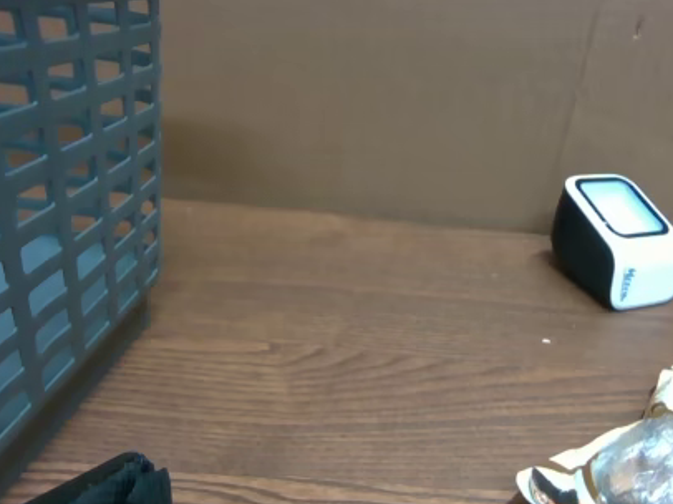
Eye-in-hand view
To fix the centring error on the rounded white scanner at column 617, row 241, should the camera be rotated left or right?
right
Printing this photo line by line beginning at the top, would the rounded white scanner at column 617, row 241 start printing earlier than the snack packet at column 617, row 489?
yes
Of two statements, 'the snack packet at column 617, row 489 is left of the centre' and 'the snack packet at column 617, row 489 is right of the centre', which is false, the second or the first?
the first
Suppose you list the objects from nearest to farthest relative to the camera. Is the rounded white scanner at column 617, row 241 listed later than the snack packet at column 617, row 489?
yes
